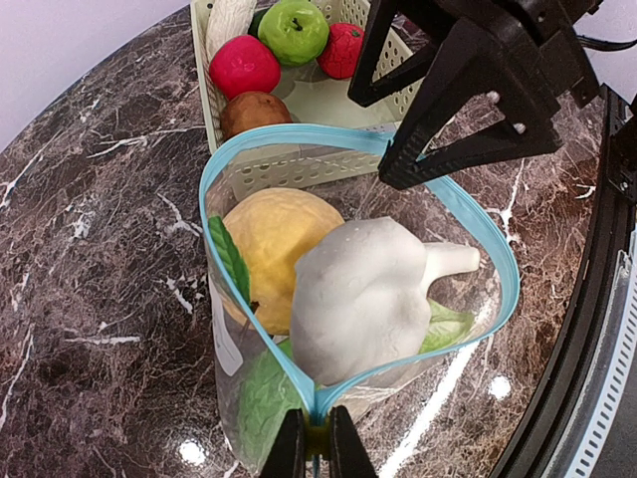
camera depth of the spot at pixel (x=324, y=115): 36.3 cm
farther from lens, the spot at pixel (x=467, y=455) or the spot at pixel (x=34, y=101): the spot at pixel (x=34, y=101)
distance from camera to the spot at pixel (x=86, y=159): 33.8 cm
the spot at pixel (x=322, y=219) distance to camera: 15.5 cm
distance camera to the spot at pixel (x=605, y=192): 34.4 cm
